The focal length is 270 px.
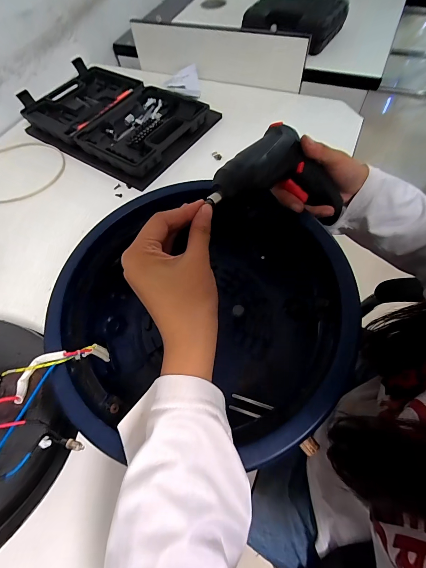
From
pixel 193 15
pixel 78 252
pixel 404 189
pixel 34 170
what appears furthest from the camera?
pixel 193 15

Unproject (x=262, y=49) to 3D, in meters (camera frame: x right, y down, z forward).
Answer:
(0.098, -0.461, 0.530)

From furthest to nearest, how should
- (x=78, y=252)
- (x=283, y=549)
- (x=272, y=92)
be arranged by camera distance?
(x=272, y=92) → (x=283, y=549) → (x=78, y=252)

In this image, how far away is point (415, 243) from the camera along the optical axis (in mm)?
361

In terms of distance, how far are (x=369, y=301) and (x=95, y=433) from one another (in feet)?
1.769

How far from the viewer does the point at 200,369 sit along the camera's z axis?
0.586 feet

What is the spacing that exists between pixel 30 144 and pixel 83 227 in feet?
0.911

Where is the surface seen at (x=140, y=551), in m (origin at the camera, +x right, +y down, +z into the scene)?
(-0.038, 0.139, 0.140)

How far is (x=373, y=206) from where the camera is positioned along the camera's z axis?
341mm

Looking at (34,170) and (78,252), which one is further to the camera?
(34,170)

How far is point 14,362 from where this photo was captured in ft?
0.894

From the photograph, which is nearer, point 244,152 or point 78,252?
point 244,152

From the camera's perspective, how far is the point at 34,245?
436 millimetres

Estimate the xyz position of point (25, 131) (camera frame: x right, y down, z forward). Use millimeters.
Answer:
(-402, -327, 578)

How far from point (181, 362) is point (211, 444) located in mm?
53

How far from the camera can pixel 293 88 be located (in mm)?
573

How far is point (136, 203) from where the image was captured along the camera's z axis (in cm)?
33.1

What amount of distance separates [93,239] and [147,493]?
0.254m

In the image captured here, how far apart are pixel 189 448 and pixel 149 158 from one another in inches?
17.31

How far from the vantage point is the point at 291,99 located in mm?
590

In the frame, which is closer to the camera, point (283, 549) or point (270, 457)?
point (270, 457)

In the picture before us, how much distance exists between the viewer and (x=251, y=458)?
7.86 inches

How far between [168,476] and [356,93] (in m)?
0.764
